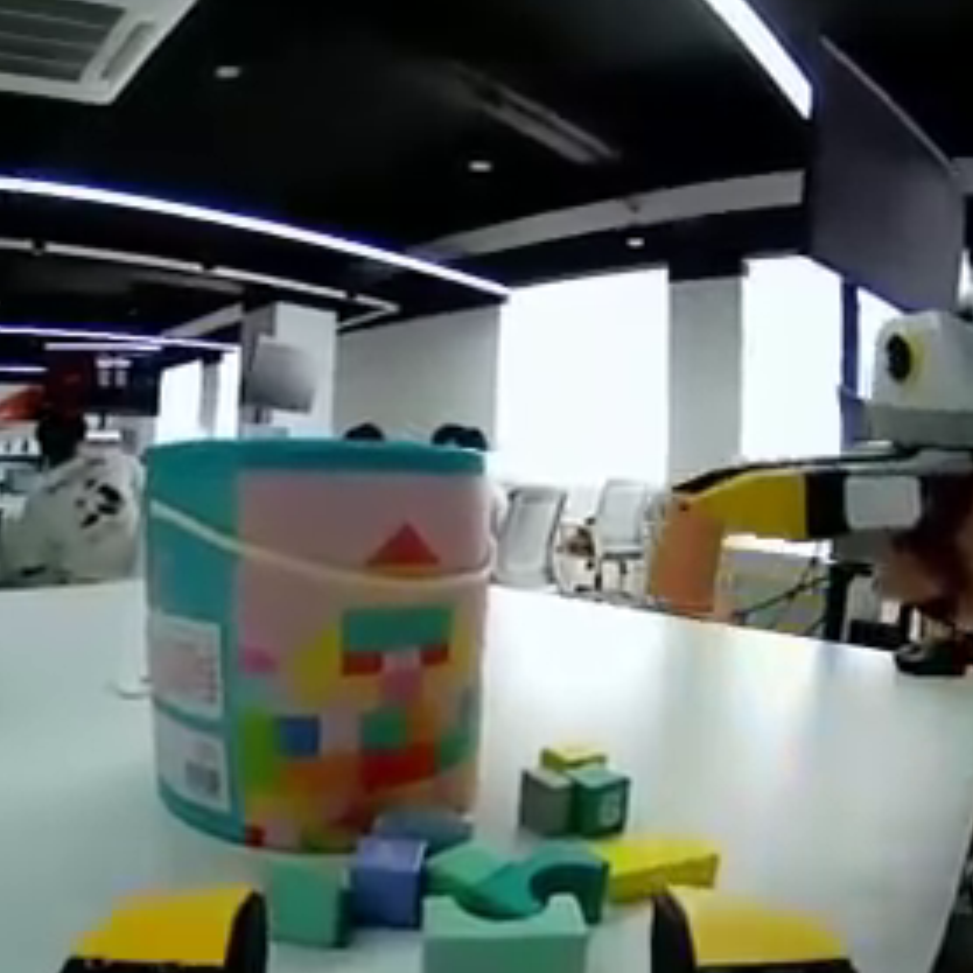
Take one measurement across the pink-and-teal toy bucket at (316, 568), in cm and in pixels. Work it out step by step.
Actual span ≈ 17.1 cm
Edge pixels: (148, 644), (481, 644)
Apparent span = 481 − 148 = 333 px
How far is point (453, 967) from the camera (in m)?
0.241
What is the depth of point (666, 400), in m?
4.884
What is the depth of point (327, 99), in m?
3.107
